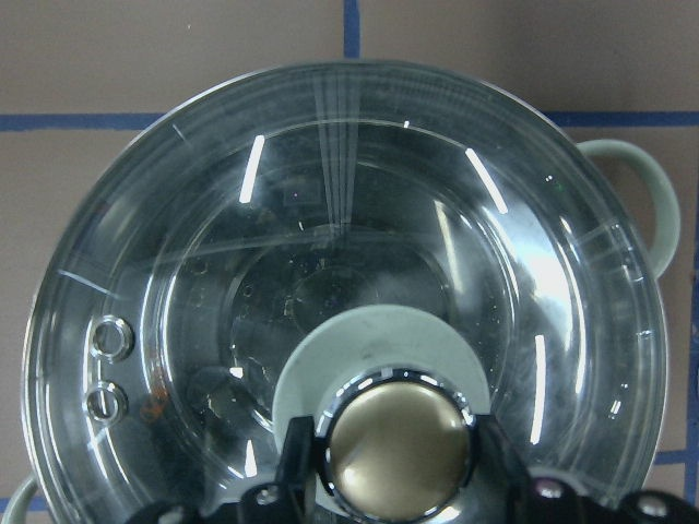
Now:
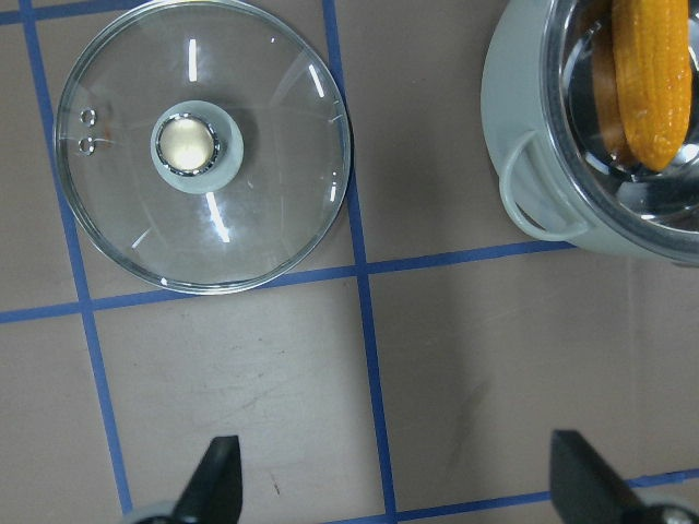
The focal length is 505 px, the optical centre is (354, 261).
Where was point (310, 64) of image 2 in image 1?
out of view
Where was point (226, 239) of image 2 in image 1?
out of view
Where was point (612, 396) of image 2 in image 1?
out of view
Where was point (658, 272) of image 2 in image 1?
out of view
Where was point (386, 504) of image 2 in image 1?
out of view
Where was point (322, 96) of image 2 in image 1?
out of view
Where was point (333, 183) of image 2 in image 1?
out of view
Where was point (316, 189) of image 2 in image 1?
out of view
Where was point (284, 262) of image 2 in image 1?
out of view
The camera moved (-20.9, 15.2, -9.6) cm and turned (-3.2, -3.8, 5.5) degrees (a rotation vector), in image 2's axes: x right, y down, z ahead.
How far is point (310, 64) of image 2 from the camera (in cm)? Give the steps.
Match in image 1: out of view, so can't triangulate
Depth ≈ 40.9 cm
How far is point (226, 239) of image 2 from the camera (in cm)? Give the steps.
Match in image 1: out of view, so can't triangulate
Depth ≈ 43.0 cm
